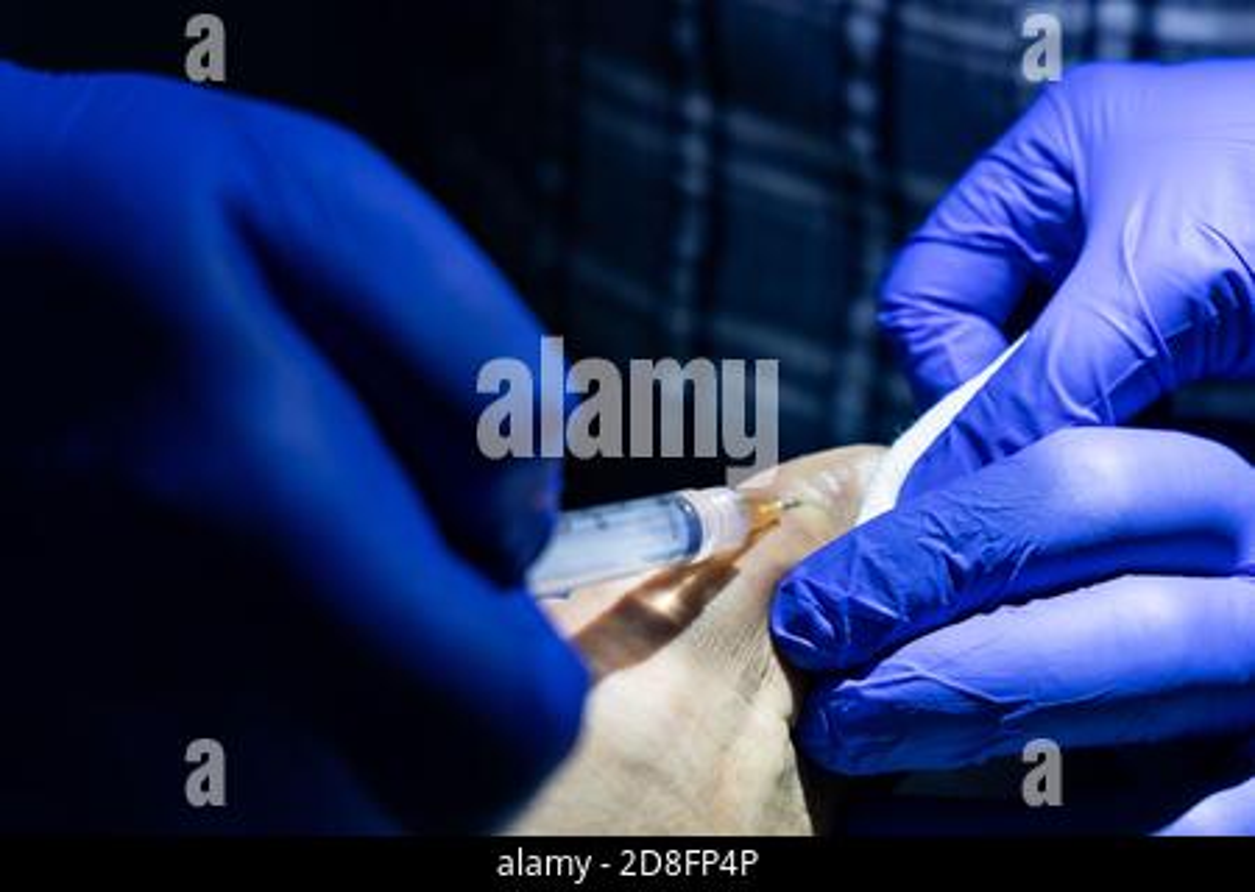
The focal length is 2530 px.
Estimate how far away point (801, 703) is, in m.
0.308
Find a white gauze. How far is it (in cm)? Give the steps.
Position in the image: (921, 441)
Edges: (854, 525), (1022, 338)
Apparent size = √((1022 - 854)² + (525 - 338)²) = 251 px
True size ≈ 3.2 cm
Depth = focal length × true size / apparent size = 2530 × 3.2 / 251 = 32.3 cm
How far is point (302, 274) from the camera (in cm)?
23.3
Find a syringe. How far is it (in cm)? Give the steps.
Position in the image: (648, 536)
Edges: (528, 572), (796, 503)
Apparent size = √((796 - 528)² + (572 - 503)²) = 277 px
True size ≈ 3.3 cm
Depth = focal length × true size / apparent size = 2530 × 3.3 / 277 = 30.1 cm
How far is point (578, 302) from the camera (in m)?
0.422
